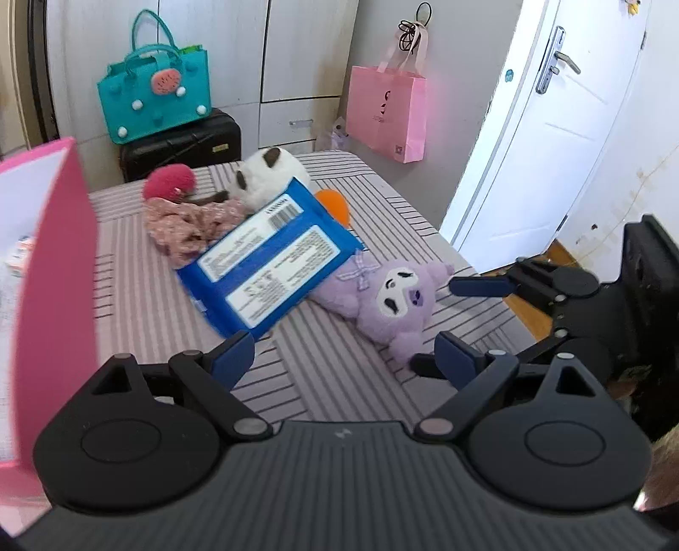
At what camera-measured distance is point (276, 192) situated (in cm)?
29.0

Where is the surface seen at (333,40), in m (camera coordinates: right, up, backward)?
(-0.029, 0.815, -0.955)

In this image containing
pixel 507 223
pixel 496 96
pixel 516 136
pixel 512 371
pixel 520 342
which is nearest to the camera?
pixel 512 371

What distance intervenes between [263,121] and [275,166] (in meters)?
0.91

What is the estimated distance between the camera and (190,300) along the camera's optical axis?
244mm

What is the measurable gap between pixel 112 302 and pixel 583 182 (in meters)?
1.69

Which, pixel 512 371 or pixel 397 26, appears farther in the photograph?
pixel 397 26

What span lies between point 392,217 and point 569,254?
1.55 metres

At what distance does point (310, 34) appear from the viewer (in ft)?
2.94

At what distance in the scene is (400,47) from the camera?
30.99 inches

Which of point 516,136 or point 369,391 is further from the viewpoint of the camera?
point 516,136

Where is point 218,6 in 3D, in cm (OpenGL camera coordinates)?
(-36.7, 76.5, -65.8)

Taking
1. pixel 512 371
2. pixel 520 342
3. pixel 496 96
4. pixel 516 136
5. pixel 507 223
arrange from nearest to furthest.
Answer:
1. pixel 512 371
2. pixel 520 342
3. pixel 496 96
4. pixel 516 136
5. pixel 507 223

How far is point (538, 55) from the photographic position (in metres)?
0.57

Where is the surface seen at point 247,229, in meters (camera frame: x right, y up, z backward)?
(-0.073, 0.025, -0.238)

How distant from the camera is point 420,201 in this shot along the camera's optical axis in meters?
0.97

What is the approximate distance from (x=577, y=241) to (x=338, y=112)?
1368 millimetres

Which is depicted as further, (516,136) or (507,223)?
(507,223)

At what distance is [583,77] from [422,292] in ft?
3.47

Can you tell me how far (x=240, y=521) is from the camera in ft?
0.11

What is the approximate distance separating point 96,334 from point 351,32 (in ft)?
4.02

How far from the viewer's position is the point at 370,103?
0.92 m

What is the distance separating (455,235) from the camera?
3.253ft
